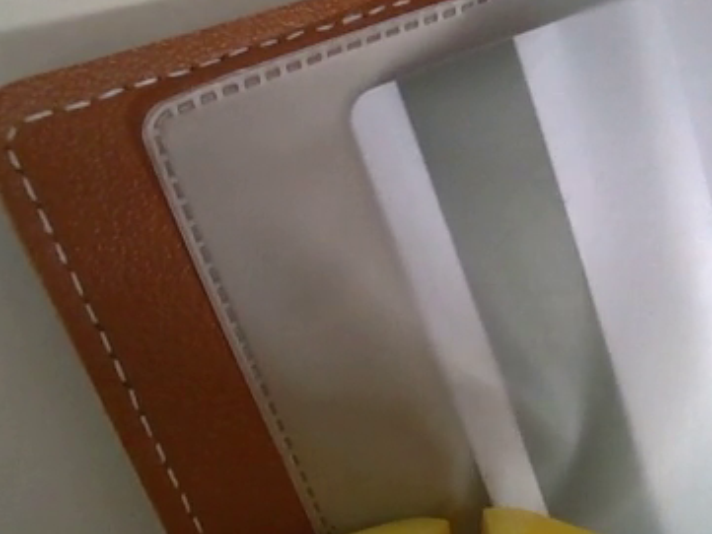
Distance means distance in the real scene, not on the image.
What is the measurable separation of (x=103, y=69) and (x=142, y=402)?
0.034m

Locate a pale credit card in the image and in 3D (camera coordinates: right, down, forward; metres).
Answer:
(636, 298), at (0.033, 0.004, 0.088)

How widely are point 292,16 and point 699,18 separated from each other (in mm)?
45

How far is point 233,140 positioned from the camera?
0.082 metres

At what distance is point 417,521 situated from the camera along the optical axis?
86 mm

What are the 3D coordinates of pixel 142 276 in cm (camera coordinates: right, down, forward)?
(-2.1, 0.1, 8.1)

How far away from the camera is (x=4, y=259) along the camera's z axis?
0.259 ft

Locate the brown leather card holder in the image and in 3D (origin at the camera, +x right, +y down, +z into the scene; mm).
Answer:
(83, 278), at (-27, 1, 80)

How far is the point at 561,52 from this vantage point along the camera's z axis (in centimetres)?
8.2

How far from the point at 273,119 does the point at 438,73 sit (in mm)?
18

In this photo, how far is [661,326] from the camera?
88 mm

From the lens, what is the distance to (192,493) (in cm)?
8.6

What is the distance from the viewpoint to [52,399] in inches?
3.23

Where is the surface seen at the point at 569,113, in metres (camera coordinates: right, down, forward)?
(0.024, -0.017, 0.083)

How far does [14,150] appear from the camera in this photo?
76 mm
